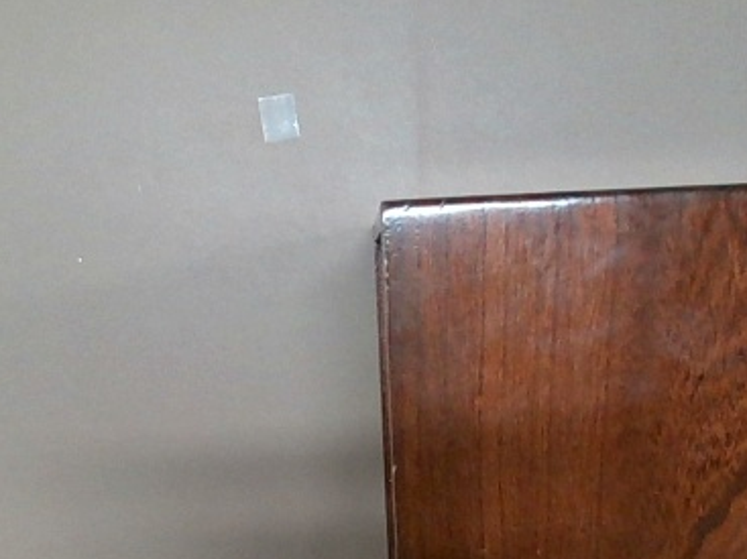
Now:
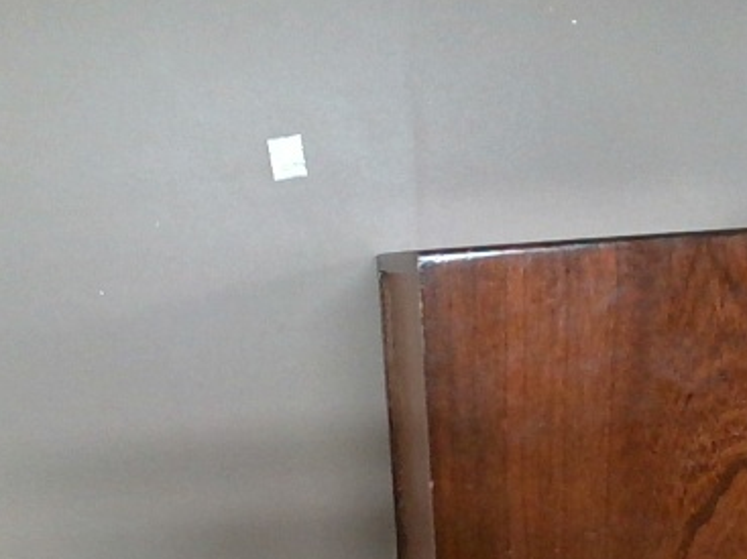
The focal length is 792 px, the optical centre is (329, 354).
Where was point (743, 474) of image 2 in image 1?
out of view
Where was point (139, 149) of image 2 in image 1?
[122, 107]
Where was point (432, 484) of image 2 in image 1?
[395, 469]
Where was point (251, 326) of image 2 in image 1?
[236, 299]
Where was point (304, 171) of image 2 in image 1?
[297, 133]
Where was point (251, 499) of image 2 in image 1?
[232, 485]
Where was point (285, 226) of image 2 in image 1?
[275, 192]
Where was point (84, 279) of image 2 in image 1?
[62, 245]
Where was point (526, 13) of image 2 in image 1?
out of view
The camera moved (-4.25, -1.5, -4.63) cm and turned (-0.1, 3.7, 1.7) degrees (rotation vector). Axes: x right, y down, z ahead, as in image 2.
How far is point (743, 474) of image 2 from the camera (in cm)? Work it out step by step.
Match in image 1: out of view, so can't triangulate
Depth ≈ 38.9 cm
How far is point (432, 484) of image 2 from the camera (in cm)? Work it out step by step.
Match in image 1: (395, 469)
Lens distortion: small
Corrected for the turn = (395, 469) rotated by (0.1, -3.7, -1.7) degrees = (347, 466)
Parallax in x = 347 − 432 = -85 px
Pixels from centre = 347 − 329 = 18 px
Depth = (focal length × move right − pixels from centre × move ahead) / parallax = (792 × (-4.25) − 18 × (-4.63)) / (-85) = (-3366 − (-83.34)) / (-85) = -3282.66 / (-85) = 38.6 cm
